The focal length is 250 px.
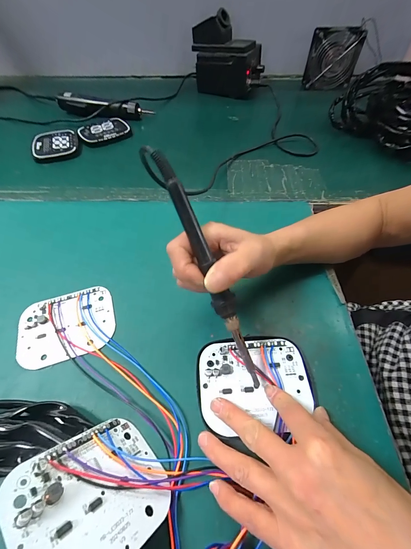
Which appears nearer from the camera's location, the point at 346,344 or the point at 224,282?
the point at 224,282

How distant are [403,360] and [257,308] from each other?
9.30 inches

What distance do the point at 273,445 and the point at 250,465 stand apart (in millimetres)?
23

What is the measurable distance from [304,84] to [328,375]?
77.6 centimetres

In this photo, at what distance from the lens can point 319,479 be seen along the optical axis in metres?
0.144

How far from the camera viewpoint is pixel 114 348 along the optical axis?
0.268 meters

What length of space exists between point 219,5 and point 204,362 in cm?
79.9

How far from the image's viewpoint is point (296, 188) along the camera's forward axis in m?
0.437

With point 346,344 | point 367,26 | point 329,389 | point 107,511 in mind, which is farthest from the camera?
point 367,26

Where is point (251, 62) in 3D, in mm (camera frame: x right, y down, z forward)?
(114, -531, 623)

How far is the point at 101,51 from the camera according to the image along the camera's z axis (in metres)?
0.888

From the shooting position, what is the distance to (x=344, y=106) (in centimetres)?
53.5

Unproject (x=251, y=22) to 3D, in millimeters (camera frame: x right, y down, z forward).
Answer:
(107, -585, 578)

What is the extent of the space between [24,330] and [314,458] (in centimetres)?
30.4

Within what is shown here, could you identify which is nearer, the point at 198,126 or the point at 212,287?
the point at 212,287

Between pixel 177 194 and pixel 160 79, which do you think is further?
pixel 160 79

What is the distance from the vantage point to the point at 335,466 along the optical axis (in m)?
0.144

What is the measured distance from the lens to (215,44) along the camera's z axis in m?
0.621

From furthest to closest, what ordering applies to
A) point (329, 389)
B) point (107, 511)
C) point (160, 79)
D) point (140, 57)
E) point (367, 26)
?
point (140, 57), point (160, 79), point (367, 26), point (329, 389), point (107, 511)

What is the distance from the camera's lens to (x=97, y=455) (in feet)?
0.618

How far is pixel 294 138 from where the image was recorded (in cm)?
52.6

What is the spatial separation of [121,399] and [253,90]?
2.520 ft

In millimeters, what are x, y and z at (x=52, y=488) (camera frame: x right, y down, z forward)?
(-95, 132, 154)
